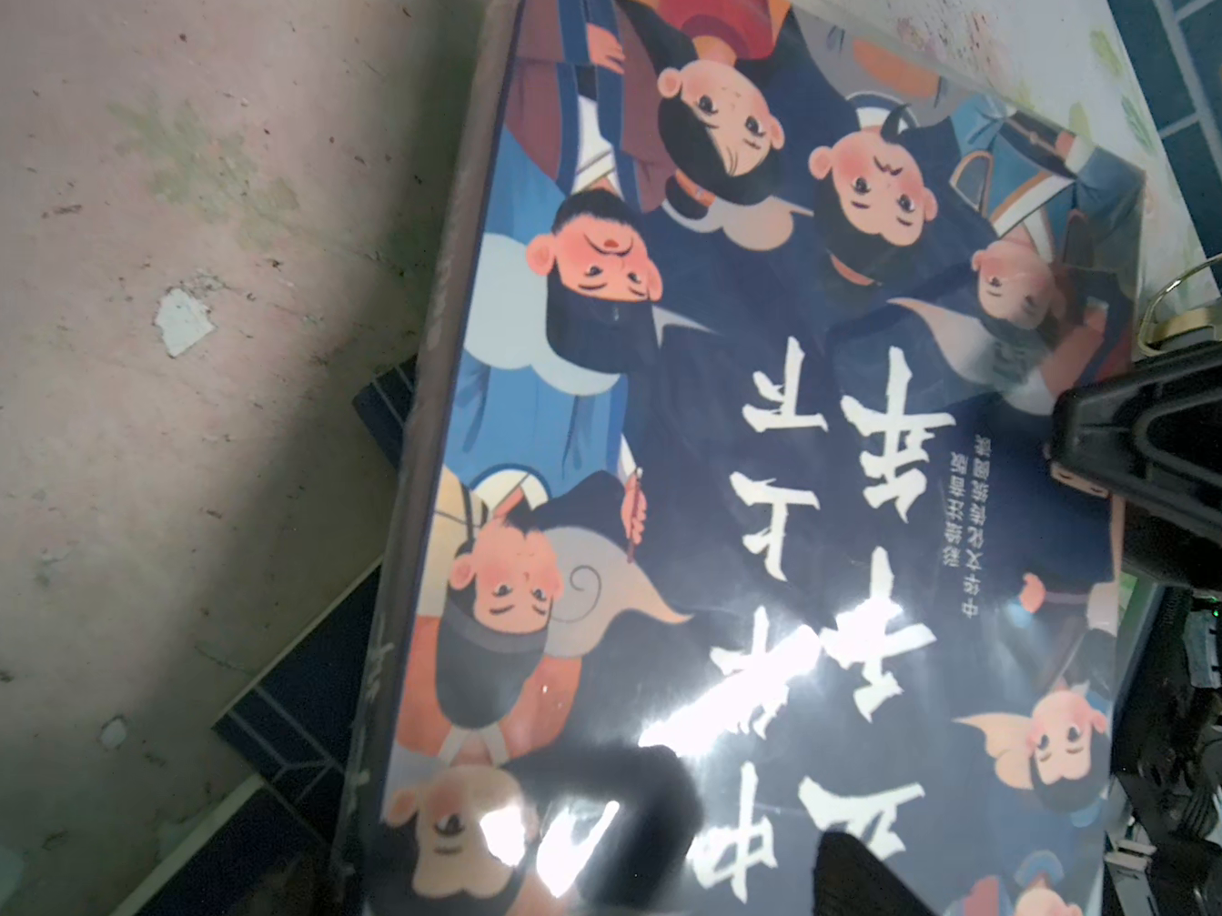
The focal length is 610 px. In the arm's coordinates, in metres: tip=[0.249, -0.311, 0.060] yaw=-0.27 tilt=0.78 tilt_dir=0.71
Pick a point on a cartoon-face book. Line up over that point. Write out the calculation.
Cartoon-face book: at (759, 479)
Where the gripper would land: (563, 865)
Gap right in the picture ≈ 0.039 m
Gap up in the picture ≈ 0.058 m
Picture right, in the arm's axes = (cos(yaw), sin(yaw)) = (cos(-0.27), sin(-0.27)) = (0.964, -0.267)
Picture up, in the arm's axes = (-sin(yaw), cos(yaw)) = (0.267, 0.964)
Move = gap right × picture right + gap up × picture up = 0.039 × (0.964, -0.267) + 0.058 × (0.267, 0.964) = (0.053, 0.045) m
New position = tip + move = (0.249, -0.311) + (0.053, 0.045) = (0.302, -0.266) m
Length of the move = √(0.053² + 0.045²) = 0.070 m
Already lined up (within 0.02 m)? 0.070 ≥ 0.02, so no
